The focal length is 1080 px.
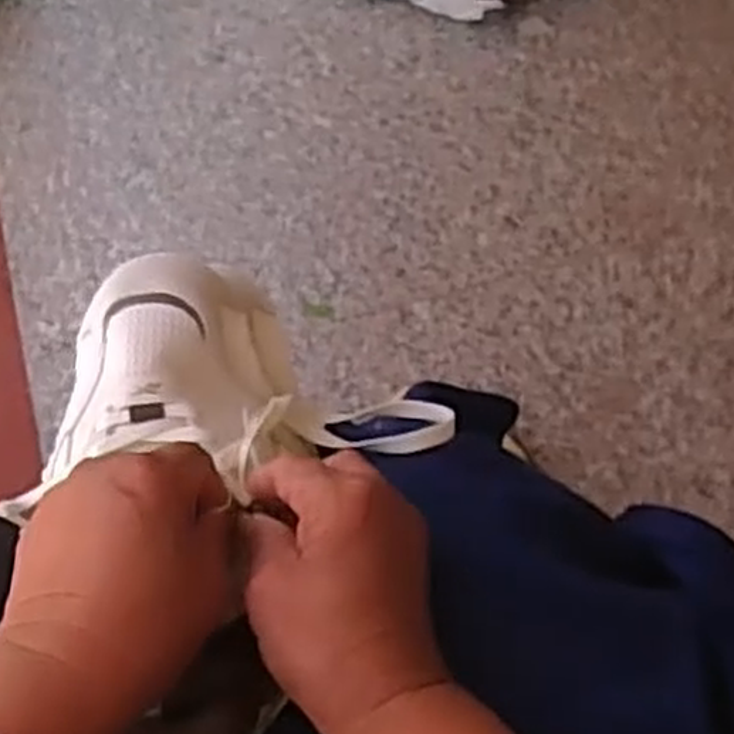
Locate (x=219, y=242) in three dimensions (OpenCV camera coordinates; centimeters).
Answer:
(-14.6, -12.3, 105.8)

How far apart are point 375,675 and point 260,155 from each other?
0.814 meters

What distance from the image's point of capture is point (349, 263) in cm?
104.7

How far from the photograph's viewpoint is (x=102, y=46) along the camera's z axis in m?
1.161

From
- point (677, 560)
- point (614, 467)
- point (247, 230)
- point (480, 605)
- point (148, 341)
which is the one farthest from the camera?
point (247, 230)

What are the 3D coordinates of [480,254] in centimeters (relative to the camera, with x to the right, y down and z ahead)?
(11.0, -11.0, 106.4)

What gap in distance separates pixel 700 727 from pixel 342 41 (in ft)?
2.980

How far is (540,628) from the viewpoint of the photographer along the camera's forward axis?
0.436m

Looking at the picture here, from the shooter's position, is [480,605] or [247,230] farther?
[247,230]

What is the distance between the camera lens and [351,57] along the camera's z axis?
1.177 meters

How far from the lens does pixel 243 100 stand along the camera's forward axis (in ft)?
3.748

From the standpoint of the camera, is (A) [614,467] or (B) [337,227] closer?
(A) [614,467]

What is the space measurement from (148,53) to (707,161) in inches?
23.73

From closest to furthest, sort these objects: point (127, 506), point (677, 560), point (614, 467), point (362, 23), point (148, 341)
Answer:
point (127, 506), point (148, 341), point (677, 560), point (614, 467), point (362, 23)

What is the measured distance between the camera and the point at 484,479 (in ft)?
1.591

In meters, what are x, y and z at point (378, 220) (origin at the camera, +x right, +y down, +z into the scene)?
(0.011, -0.146, 1.075)

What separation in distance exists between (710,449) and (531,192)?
12.06 inches

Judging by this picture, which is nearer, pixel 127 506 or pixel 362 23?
pixel 127 506

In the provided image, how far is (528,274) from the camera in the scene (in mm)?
1054

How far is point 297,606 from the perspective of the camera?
0.380 m

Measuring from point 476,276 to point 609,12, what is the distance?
399mm

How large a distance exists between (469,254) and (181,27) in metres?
0.423

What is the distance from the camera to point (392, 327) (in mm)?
1019
